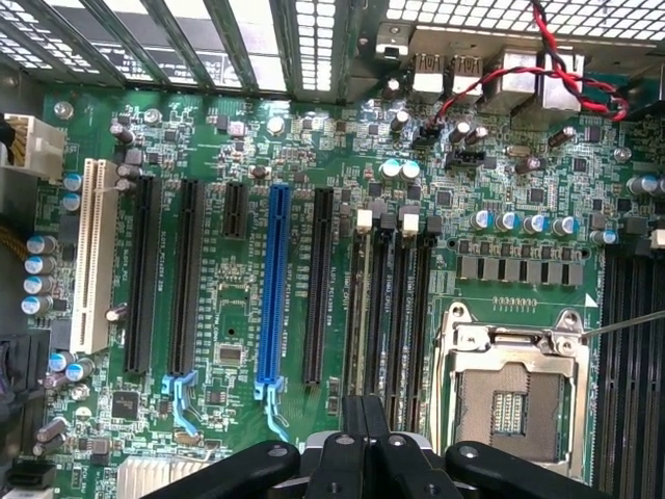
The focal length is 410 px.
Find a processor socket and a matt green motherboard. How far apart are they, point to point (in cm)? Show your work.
Processor socket: pixel (511, 385), depth ≈ 19.6 cm
Matt green motherboard: pixel (262, 260), depth ≈ 19.6 cm
Difference across the image ≈ 13.4 cm
Depth difference = 19.6 − 19.6 = 0.0 cm
Total distance = √(difference across the image² + depth difference²) = √(13.4² + 0.0²) = 13.4 cm
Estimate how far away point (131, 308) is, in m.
0.187
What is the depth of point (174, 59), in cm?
16.8
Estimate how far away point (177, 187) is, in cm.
19.5
